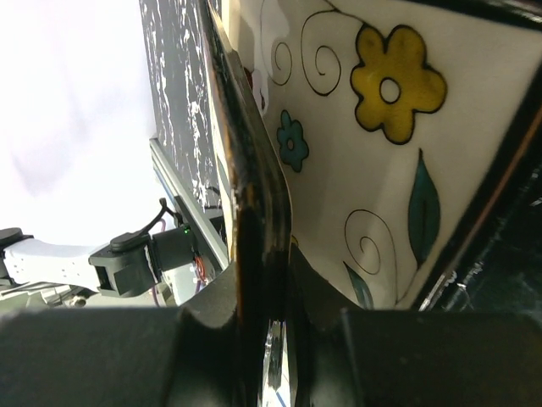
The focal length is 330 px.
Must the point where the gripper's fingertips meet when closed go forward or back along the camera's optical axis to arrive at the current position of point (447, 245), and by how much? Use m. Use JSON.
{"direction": "back", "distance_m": 0.020}

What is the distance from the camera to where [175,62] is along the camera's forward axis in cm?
42.4

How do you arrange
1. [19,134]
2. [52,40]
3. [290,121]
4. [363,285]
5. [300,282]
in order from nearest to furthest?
1. [300,282]
2. [363,285]
3. [290,121]
4. [52,40]
5. [19,134]

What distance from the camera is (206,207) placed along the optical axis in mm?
463

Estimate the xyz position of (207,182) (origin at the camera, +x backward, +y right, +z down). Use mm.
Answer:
(-430, -87, -32)

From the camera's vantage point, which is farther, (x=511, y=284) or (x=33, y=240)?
(x=33, y=240)

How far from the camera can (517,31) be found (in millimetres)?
85

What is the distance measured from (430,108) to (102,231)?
0.85 metres

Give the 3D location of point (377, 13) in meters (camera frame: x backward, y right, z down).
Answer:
(-0.119, 0.037, -0.070)

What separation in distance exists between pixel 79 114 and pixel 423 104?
69.1 cm

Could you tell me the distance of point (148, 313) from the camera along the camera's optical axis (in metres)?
0.03

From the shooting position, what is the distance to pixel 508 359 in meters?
0.03

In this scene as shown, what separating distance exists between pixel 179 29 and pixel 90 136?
1.311 ft

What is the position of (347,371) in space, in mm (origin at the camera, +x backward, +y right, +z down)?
(-41, 9, 20)

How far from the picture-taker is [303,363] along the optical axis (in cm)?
6.5

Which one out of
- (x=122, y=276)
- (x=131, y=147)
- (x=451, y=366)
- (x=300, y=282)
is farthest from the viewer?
(x=131, y=147)

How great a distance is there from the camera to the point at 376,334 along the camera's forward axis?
3.2 centimetres

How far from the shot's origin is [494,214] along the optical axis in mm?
115

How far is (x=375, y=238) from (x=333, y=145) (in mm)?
52

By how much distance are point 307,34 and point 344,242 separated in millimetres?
110

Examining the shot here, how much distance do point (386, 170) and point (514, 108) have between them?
5.6 cm

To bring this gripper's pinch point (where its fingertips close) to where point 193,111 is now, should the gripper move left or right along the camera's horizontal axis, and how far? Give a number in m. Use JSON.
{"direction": "left", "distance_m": 0.097}

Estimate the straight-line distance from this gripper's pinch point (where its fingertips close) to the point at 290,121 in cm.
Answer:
9.1

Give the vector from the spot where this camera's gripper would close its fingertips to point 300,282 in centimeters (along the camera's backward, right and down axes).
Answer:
(5.3, 0.9, 0.2)

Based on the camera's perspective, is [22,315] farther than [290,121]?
No

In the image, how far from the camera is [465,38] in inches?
3.79
